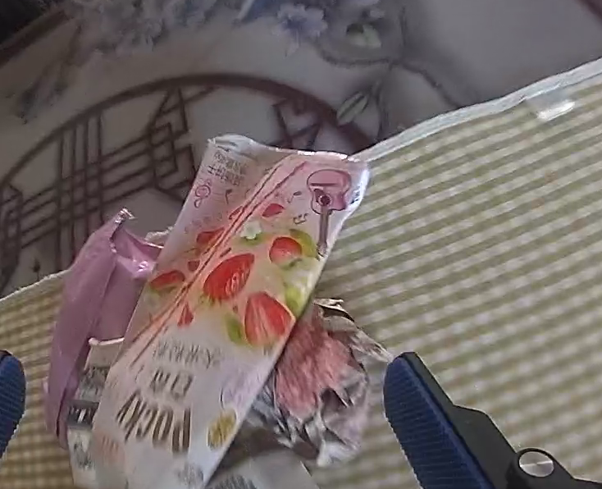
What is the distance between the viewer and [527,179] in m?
0.25

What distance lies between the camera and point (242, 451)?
0.19 meters

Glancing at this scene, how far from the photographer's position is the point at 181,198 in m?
0.33

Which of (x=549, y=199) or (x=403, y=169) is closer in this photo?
(x=549, y=199)

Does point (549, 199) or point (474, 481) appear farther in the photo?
point (549, 199)

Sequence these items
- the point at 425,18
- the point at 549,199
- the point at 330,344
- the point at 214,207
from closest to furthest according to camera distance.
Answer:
the point at 330,344 < the point at 214,207 < the point at 549,199 < the point at 425,18

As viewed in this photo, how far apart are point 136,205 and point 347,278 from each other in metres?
0.16

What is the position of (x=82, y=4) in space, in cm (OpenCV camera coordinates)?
(-24.5, -28.3, 50.2)

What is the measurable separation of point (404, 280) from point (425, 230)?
0.03 metres

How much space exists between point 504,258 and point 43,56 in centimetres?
50.5

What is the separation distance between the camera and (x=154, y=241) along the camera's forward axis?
31.5 cm

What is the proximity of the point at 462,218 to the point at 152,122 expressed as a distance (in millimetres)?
241

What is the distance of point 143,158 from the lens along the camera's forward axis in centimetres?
35.4

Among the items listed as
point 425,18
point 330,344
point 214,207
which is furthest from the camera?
point 425,18

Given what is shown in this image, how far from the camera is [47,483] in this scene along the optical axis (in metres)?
0.27

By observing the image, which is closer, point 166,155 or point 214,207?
point 214,207

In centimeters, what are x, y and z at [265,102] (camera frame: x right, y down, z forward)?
(-2.3, -9.7, 33.6)

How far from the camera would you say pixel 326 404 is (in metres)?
0.19

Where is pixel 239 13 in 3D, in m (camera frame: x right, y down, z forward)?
(-0.045, -0.192, 0.388)

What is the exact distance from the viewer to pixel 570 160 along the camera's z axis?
0.24 metres

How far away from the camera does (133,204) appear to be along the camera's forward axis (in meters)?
0.34

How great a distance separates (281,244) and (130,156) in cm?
21.2

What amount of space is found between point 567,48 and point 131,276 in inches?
11.75
